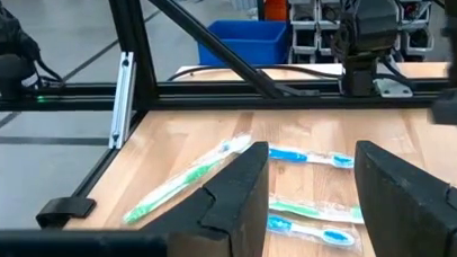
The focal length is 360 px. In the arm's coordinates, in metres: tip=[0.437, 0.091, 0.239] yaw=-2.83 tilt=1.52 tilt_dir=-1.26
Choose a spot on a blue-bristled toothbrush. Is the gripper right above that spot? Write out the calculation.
Blue-bristled toothbrush: at (339, 160)
Going straight down, the gripper lands: below the picture
Error right in the picture ≈ 0.057 m
Error up in the picture ≈ 0.306 m
Picture right, in the arm's axes = (cos(yaw), sin(yaw)) = (cos(-2.83), sin(-2.83)) = (-0.952, -0.307)
Picture up, in the arm's axes = (-sin(yaw), cos(yaw)) = (0.307, -0.952)
Move = error right · picture right + error up · picture up = 0.057 · (-0.952, -0.307) + 0.306 · (0.307, -0.952) = (0.040, -0.309) m
Goal = tip + move = (0.437, 0.091) + (0.040, -0.309) = (0.477, -0.218) m
Distance to move = √(0.040² + (-0.309)²) = 0.312 m
Lined up (within 0.02 m)? 0.312 ≥ 0.02, so no
